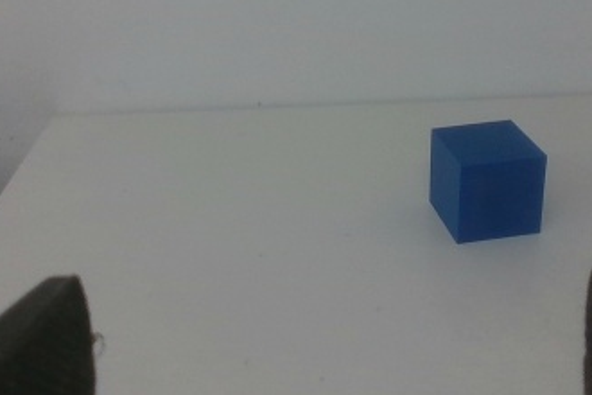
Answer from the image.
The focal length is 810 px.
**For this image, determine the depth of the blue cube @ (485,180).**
44.9 cm

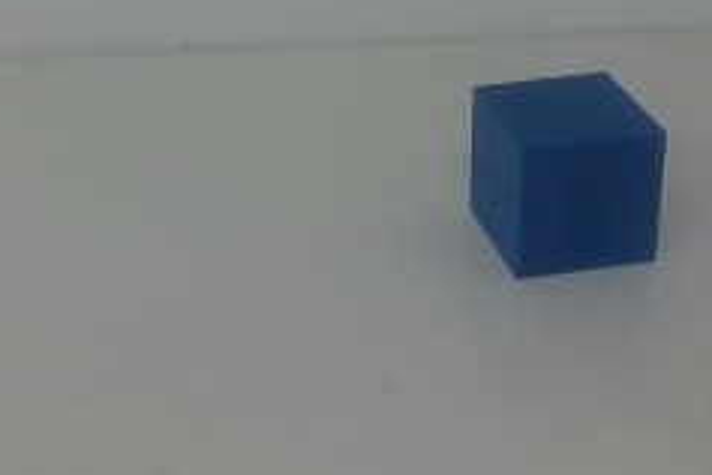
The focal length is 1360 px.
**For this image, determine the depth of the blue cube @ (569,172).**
44.9 cm

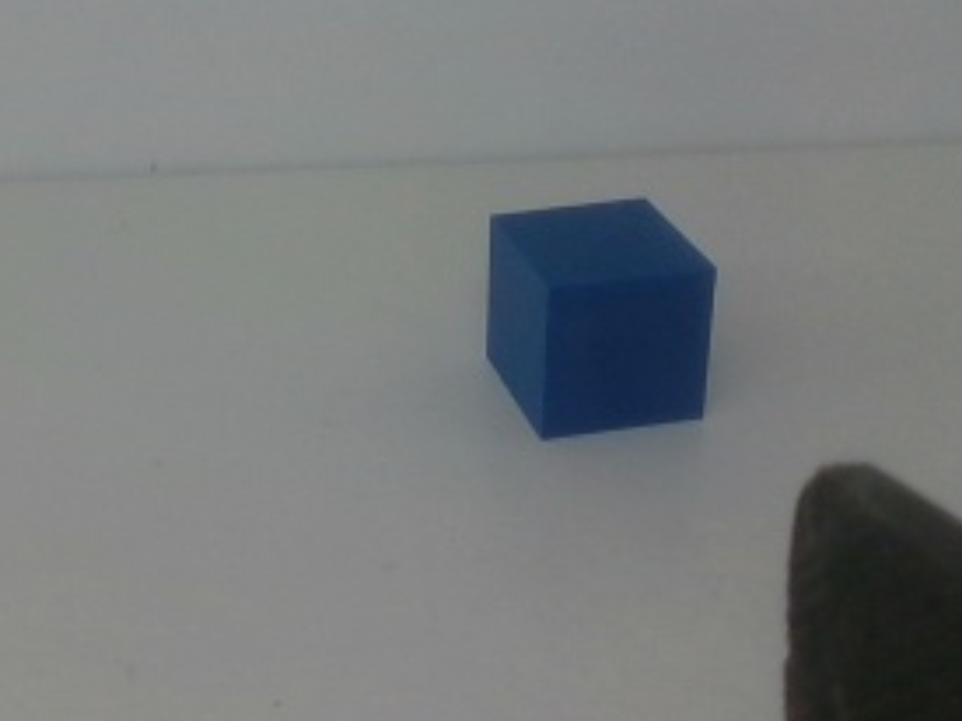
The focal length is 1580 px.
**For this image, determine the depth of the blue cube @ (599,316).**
44.8 cm

